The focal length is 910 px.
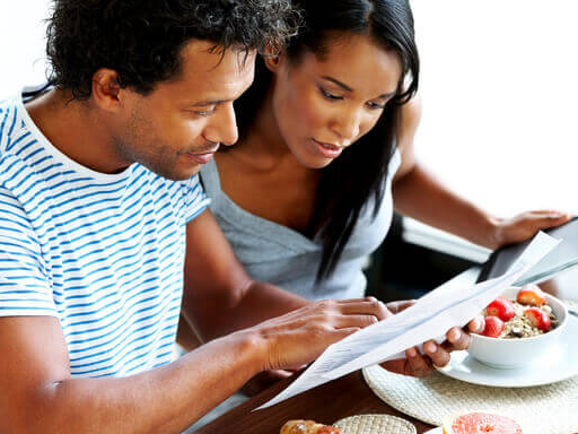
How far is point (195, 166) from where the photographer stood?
1.30 metres

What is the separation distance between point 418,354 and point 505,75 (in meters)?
1.74

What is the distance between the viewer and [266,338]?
1.20 meters

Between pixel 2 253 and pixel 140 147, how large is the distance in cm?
24

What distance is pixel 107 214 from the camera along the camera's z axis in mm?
1347

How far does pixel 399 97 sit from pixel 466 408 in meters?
0.64

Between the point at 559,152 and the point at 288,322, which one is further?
the point at 559,152

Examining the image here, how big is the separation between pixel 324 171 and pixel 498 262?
397 millimetres

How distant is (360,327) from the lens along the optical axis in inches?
48.5

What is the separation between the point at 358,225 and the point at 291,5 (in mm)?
500

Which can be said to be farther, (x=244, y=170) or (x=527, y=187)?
(x=527, y=187)

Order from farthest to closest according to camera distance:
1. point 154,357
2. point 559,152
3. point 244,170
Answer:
point 559,152, point 244,170, point 154,357

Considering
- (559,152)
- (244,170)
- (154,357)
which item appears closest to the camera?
(154,357)

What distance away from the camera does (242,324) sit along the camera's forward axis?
5.23ft

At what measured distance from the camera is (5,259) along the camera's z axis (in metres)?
1.14

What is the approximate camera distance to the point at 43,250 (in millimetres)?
1225

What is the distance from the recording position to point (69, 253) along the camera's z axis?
4.19 feet

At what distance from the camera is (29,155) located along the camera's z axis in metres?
1.25

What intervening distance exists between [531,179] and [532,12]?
0.53 m

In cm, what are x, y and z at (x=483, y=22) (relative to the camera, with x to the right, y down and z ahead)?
(61, -61, 283)

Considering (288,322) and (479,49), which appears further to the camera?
(479,49)

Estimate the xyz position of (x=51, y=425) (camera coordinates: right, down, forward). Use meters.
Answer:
(-0.28, 0.24, 1.07)

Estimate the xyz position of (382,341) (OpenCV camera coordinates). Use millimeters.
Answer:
(115, 153, 1124)
